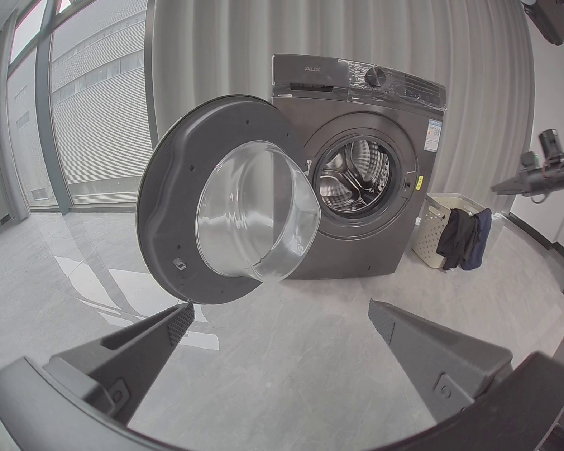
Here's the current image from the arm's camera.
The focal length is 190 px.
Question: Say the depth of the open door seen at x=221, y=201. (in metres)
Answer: 0.286 m

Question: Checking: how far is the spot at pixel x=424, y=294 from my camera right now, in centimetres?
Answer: 72.7 cm

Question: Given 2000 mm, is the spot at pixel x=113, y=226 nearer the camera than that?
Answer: yes

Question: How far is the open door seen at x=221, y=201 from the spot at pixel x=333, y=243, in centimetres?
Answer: 53.7 cm

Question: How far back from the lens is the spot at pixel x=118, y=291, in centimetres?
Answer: 68.3 cm

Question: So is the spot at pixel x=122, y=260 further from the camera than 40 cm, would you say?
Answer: yes

